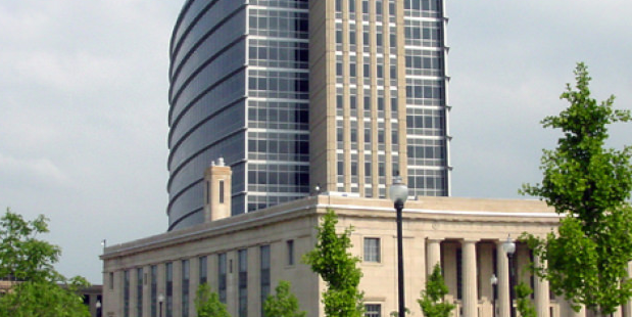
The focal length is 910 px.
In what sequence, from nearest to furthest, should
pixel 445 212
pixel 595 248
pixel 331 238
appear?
pixel 595 248 < pixel 331 238 < pixel 445 212

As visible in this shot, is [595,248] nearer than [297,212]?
Yes

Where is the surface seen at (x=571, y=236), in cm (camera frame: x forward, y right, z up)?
(1828, 516, -158)

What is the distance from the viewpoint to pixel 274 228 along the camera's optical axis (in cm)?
7426

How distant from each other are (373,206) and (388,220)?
182 cm

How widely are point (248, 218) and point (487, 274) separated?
21.0 meters

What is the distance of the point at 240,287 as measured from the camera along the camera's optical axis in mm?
78510

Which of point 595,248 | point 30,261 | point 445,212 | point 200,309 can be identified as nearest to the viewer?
point 595,248

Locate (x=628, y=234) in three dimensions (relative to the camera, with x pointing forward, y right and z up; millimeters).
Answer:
(18719, 6471, -1576)

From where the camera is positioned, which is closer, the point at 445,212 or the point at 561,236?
the point at 561,236

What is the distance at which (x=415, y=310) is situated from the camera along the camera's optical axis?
232 feet

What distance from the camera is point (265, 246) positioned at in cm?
7549

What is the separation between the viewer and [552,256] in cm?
1895

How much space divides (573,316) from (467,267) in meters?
10.3

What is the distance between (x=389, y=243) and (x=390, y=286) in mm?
3357

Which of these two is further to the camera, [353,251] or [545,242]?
[353,251]

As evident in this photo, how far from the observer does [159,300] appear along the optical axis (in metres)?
72.6

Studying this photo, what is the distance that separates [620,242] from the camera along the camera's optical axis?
1853 cm

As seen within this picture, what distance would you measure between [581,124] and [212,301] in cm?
4409

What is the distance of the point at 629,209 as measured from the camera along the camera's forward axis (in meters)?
18.7

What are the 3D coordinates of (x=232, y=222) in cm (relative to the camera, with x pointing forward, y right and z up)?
(7993, -736, -562)

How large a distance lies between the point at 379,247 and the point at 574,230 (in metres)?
53.5

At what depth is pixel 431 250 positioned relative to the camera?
239ft
